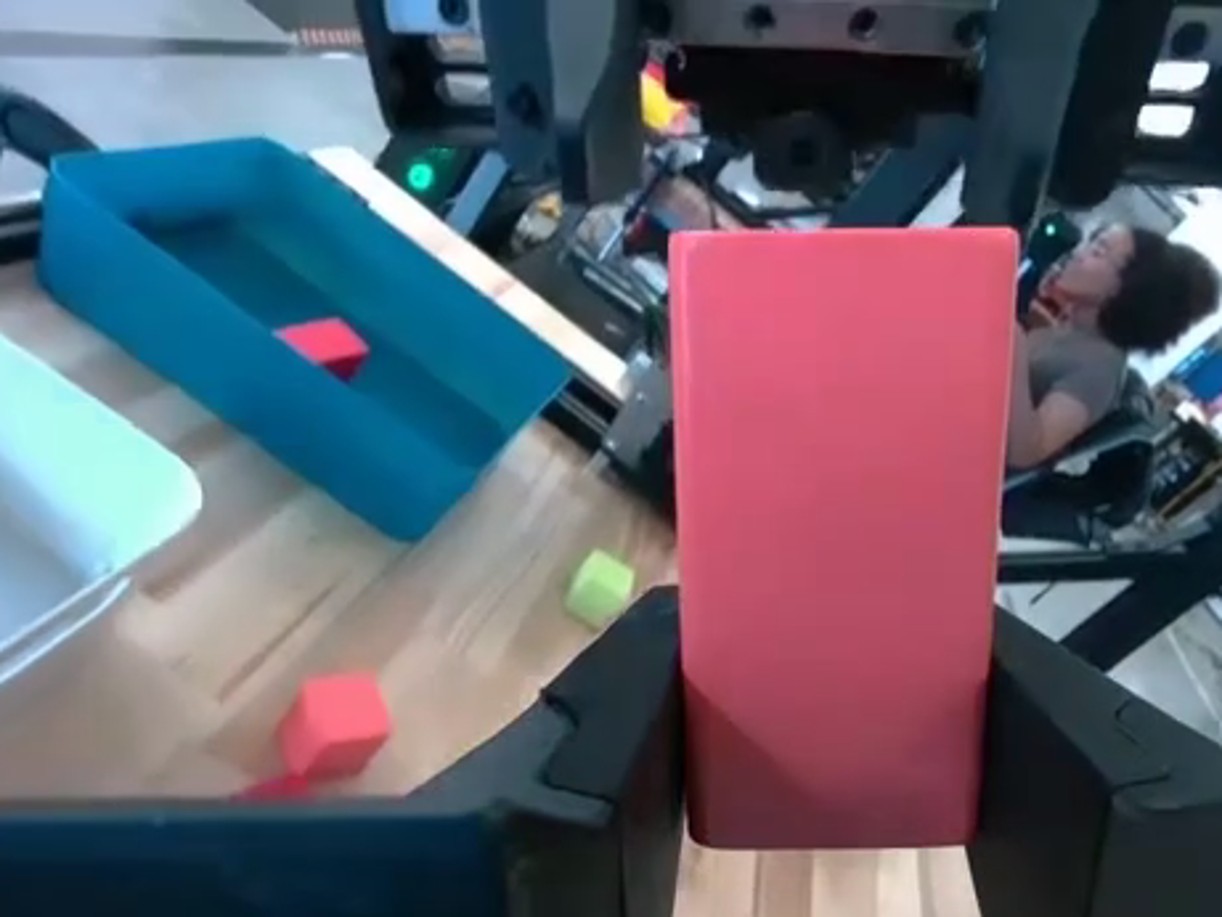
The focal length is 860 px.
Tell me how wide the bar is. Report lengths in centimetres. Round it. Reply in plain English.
About 3 cm across.

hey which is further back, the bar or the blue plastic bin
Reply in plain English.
The blue plastic bin is the more distant one.

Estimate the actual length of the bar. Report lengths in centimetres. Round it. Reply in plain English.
close to 6 cm

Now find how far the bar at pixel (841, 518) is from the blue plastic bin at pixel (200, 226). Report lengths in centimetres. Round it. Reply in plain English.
I get 61 cm.

